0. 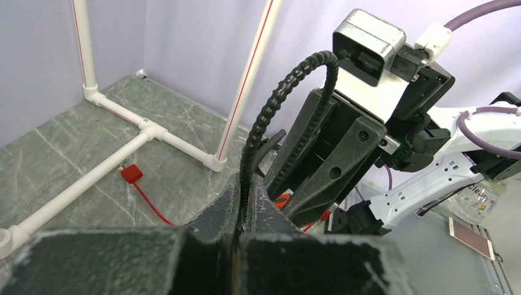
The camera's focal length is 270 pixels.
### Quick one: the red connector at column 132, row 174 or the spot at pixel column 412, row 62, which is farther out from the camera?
The red connector at column 132, row 174 sits farther back.

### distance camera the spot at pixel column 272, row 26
Approximately 417 mm.

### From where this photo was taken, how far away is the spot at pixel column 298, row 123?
207 mm or so.

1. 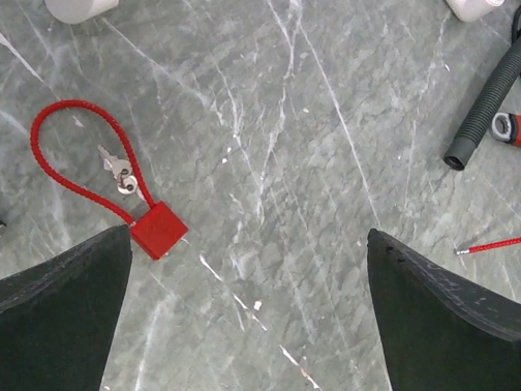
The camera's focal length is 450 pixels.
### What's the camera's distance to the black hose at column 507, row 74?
472 mm from the camera.

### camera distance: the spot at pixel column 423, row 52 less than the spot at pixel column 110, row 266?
No

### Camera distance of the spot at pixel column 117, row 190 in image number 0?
It's roughly 555 mm from the lens.

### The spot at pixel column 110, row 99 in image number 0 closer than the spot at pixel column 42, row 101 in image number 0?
No

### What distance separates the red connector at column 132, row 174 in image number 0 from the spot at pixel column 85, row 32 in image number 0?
The distance is about 322 mm.

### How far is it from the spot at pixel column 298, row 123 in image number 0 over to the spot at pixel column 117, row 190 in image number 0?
About 493 mm.

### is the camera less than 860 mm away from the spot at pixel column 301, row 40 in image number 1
Yes

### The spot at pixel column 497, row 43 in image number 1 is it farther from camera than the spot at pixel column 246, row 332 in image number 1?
Yes

